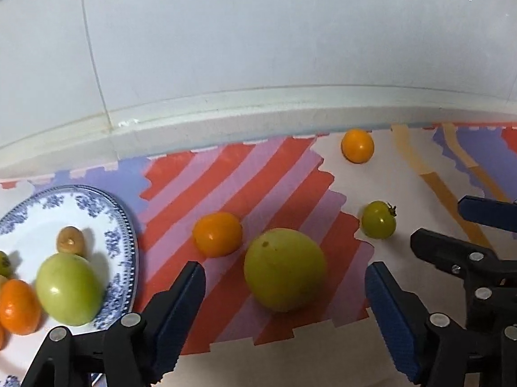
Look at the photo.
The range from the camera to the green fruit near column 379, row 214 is 0.20 m.
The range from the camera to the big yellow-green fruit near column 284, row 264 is 0.14 m.
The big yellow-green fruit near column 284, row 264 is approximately 0.05 m in width.
